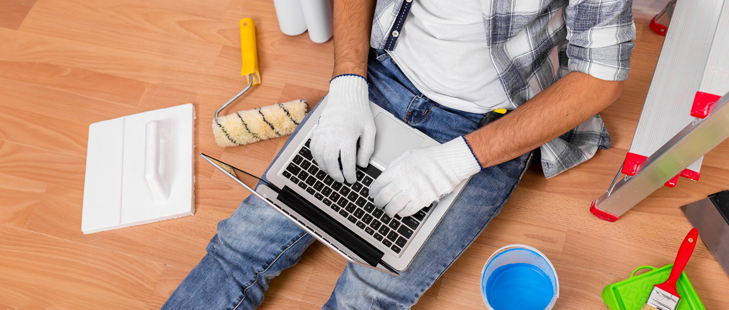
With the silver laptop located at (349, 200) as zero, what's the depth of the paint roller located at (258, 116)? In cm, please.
Roughly 31.3 centimeters.
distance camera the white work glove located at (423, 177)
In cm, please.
Looks like 99.1 centimeters.
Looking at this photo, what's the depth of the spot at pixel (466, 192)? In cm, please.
107.0 centimeters or so.
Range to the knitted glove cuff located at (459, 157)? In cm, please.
Roughly 100.8 centimeters from the viewpoint.
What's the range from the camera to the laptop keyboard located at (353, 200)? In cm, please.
It's roughly 103.0 centimeters from the lens.
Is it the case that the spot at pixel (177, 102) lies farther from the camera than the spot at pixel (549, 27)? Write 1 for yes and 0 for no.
1
